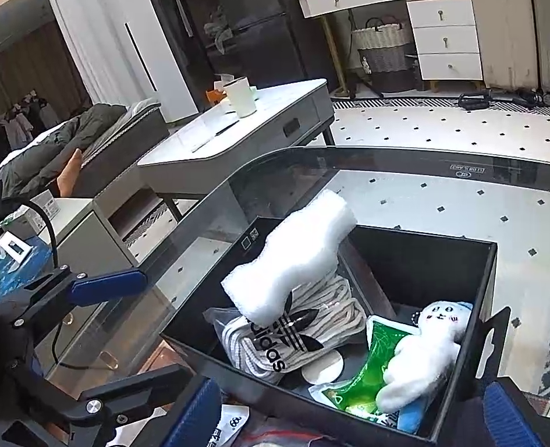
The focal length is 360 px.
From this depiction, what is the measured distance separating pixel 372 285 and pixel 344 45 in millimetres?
2348

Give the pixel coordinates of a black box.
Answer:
[278, 407]

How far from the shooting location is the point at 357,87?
7.387ft

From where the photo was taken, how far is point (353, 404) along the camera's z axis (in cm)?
18.3

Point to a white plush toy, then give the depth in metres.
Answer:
(423,348), 0.156 metres

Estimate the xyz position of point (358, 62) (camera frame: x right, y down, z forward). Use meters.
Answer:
(0.493, -1.095, 2.182)

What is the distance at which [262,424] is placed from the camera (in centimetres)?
20.6

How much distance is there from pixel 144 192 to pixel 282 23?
1.289 m

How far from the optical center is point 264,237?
0.275m

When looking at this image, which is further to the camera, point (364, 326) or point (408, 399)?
point (364, 326)

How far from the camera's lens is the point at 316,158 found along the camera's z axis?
0.537 metres

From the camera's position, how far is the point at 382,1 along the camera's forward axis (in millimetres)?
1563

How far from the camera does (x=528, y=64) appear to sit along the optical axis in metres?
1.280

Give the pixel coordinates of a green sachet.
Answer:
[371,366]

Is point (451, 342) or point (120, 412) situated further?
point (451, 342)

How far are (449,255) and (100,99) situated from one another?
3.670 m

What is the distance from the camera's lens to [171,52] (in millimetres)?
2765

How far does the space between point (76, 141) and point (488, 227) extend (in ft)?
5.954

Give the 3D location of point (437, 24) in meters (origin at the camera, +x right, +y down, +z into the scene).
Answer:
(0.735, -1.054, 1.477)

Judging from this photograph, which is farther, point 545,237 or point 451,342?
point 545,237
